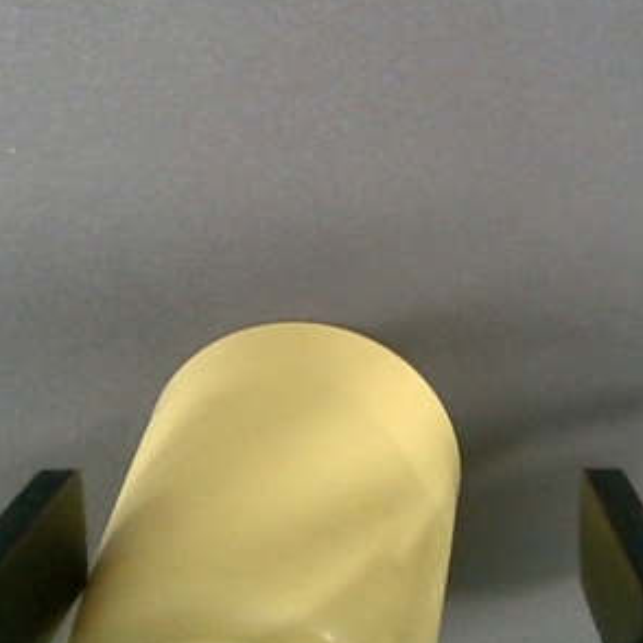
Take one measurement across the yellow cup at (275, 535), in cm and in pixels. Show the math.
Actual size ≈ 6.0 cm
Edges: (112, 514), (450, 559)
Size in pixels = √((450 - 112)² + (559 - 514)²) = 341 px
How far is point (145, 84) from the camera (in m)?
0.180
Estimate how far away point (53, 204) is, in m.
0.186
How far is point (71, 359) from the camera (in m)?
0.194
